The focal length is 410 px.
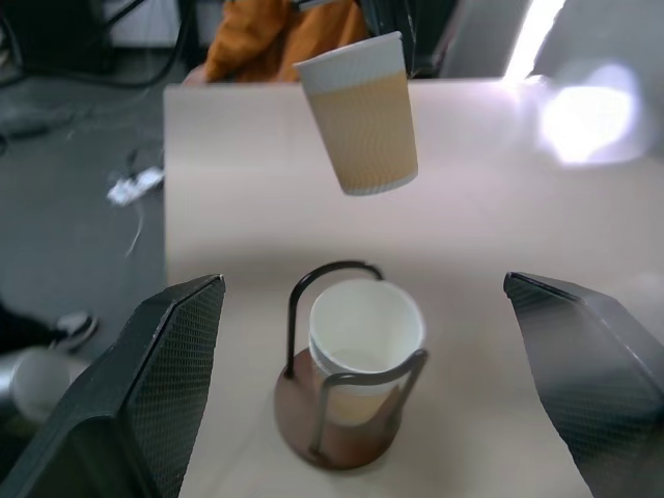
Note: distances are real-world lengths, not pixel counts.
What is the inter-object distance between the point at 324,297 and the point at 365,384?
0.064 meters

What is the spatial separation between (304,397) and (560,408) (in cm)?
27.1

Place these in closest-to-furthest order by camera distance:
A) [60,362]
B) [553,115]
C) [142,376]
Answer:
[142,376], [60,362], [553,115]

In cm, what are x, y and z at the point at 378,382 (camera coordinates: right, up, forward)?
(2.9, -7.5, 22.9)

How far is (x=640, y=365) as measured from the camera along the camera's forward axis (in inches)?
2.45

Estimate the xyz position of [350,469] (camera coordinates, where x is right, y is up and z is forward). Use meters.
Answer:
(0.017, -0.162, 0.298)

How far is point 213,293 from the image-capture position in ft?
0.311

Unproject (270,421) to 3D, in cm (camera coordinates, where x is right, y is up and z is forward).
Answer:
(-4.4, -13.5, 31.7)

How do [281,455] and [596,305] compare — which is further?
[281,455]

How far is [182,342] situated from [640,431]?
0.076 metres

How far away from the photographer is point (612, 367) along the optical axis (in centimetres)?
6.7

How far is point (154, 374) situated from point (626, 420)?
0.245ft

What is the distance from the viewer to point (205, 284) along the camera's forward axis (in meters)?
0.093

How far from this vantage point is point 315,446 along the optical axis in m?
0.301

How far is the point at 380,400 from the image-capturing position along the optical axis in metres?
0.269

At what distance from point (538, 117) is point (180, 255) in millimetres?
681

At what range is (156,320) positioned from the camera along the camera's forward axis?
0.072m

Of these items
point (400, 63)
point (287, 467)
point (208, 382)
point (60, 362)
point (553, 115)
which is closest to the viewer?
point (208, 382)

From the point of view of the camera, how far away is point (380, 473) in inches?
11.72

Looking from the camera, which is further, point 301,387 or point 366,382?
point 301,387

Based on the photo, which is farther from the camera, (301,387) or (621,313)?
(301,387)

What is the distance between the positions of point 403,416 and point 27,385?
0.375 m

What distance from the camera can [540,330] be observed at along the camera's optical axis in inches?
3.45
